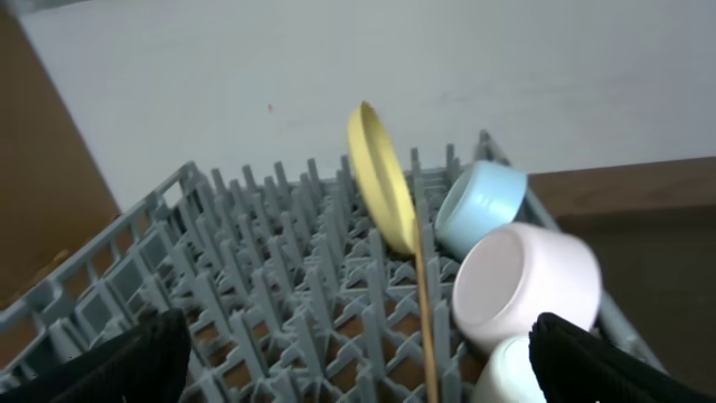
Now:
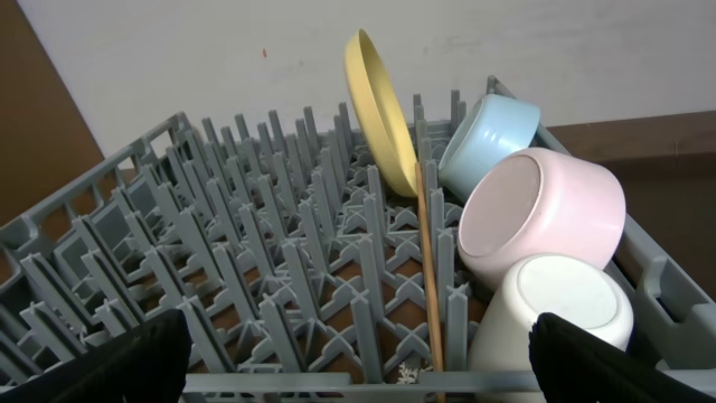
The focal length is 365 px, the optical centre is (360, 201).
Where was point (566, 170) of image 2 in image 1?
[546, 248]
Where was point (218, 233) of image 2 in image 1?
[227, 285]
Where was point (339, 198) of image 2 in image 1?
[342, 250]
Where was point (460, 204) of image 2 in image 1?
[456, 260]
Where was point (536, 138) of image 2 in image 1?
[524, 202]
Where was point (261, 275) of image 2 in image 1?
[269, 332]
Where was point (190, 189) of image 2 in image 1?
[200, 240]
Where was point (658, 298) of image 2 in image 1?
hidden
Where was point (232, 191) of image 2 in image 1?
[239, 241]
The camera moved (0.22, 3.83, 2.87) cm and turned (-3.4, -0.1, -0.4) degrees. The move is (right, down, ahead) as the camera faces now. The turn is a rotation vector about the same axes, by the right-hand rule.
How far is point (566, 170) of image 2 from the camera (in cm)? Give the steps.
In image 1: (546, 248)
Lens distortion: small
Corrected for the turn = (546, 248) rotated by (3.4, 0.1, 0.4) degrees = (545, 227)
Disparity in y = 227 - 170 = 57 px
Pixels from centre = 227 - 201 = 26 px
Depth = (focal length * move down - pixels from centre * move ahead) / disparity = (365 * 3.83 - 26 * 2.87) / 57 = (1397.95 - 74.62) / 57 = 1323.33 / 57 = 23.2 cm
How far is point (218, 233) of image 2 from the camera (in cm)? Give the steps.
In image 1: (227, 285)
Lens distortion: small
Corrected for the turn = (227, 285) rotated by (3.4, 0.1, 0.4) degrees = (229, 262)
Disparity in y = 262 - 233 = 29 px
Pixels from centre = 262 - 201 = 61 px
Depth = (focal length * move down - pixels from centre * move ahead) / disparity = (365 * 3.83 - 61 * 2.87) / 29 = (1397.95 - 175.07) / 29 = 1222.88 / 29 = 42.2 cm
